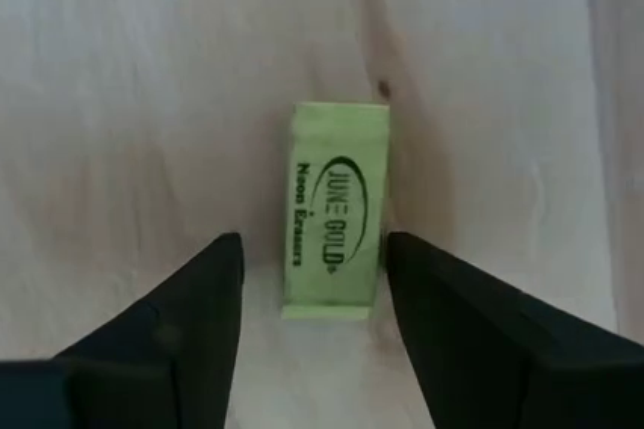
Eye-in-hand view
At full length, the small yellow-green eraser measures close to 1.7 inches.
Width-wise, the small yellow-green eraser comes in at 0.8 inches.
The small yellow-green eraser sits 3.8 inches from the camera.
